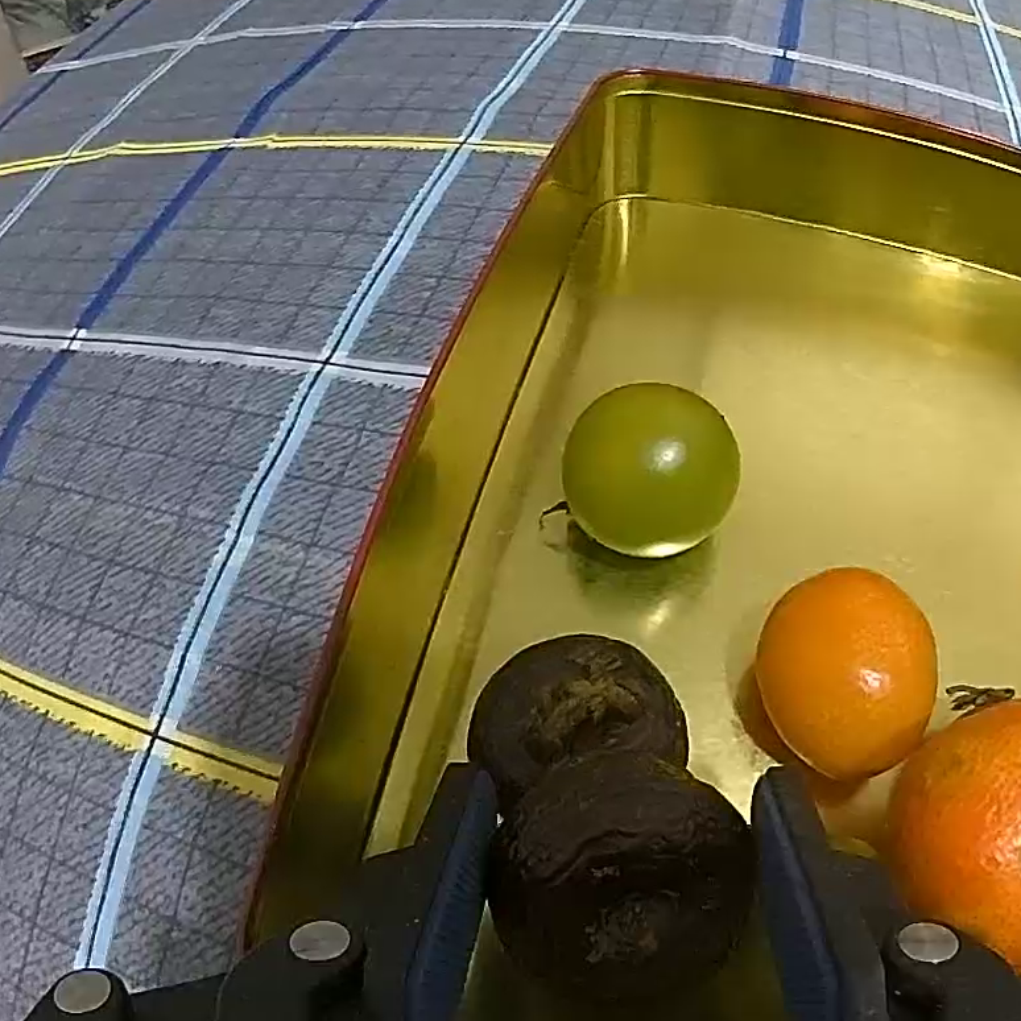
Query: Is the green fruit at (648, 453) small enough across to fit a 5 cm opening? Return JSON.
Result: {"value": true}
Query: Give me the depth of the green fruit at (648, 453). In centimeters, please. Return JSON.
Result: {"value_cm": 15}
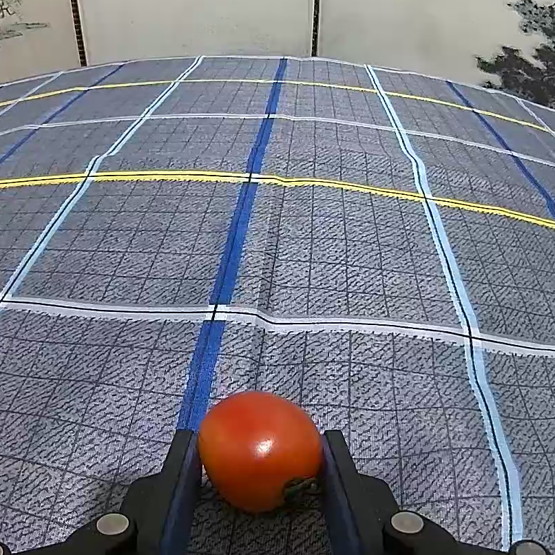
Query: Is the red tomato-like fruit small enough across to fit a 7 cm opening? Return JSON.
Result: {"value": true}
Query: Give me the depth of the red tomato-like fruit. In centimeters, please. Return JSON.
Result: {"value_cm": 10}
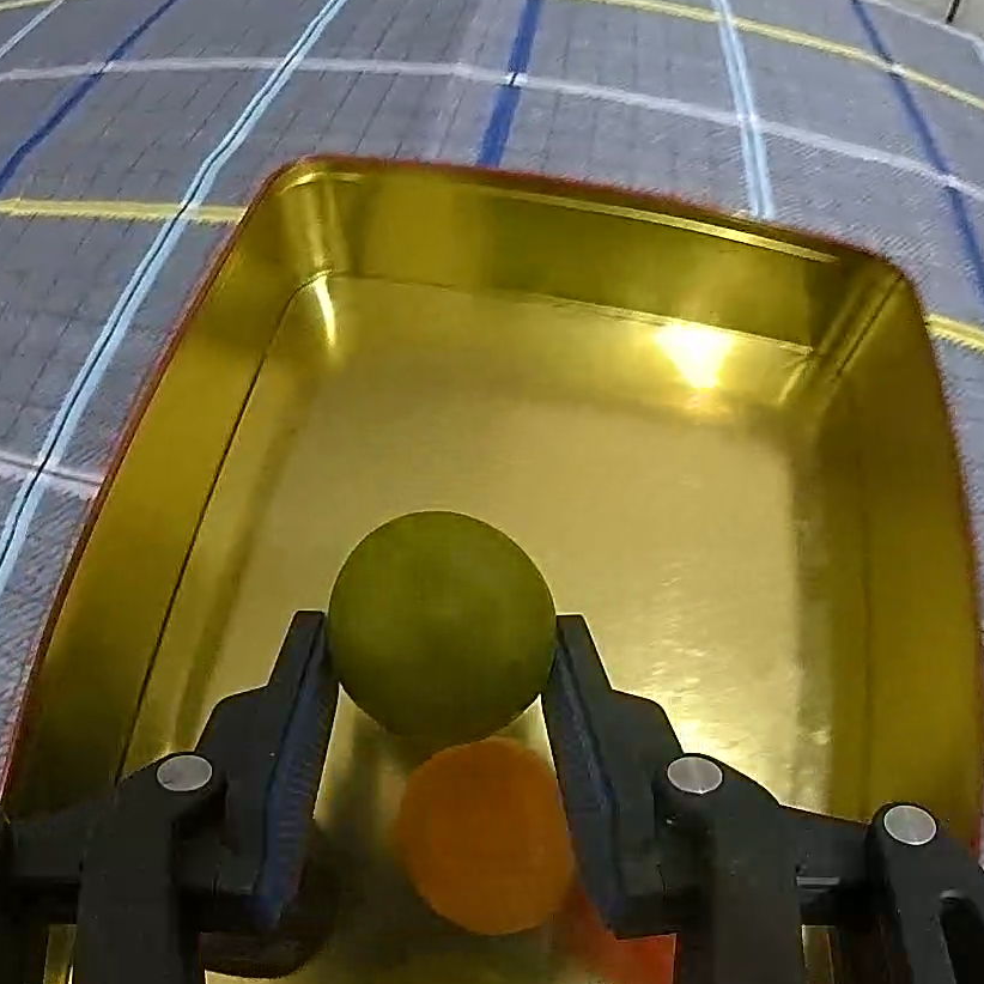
Query: Give me the depth of the orange fruit at (481, 838). In centimeters, please. Return JSON.
Result: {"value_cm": 12}
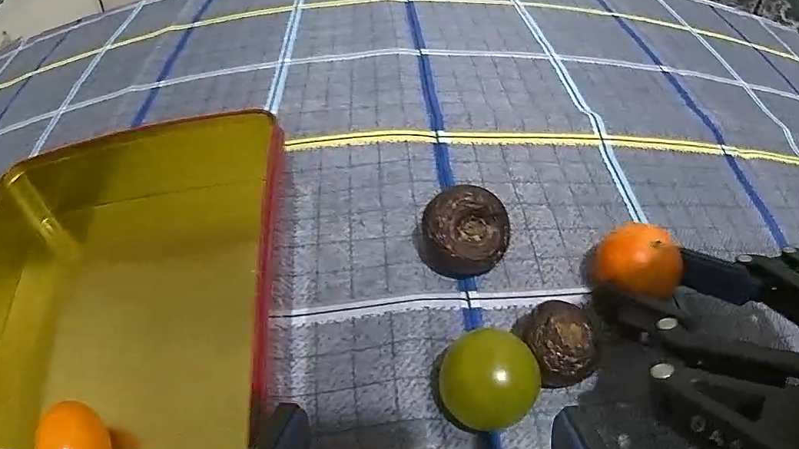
Query: Give me the depth of the orange fruit at (70, 439). In centimeters, please. Return JSON.
Result: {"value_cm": 13}
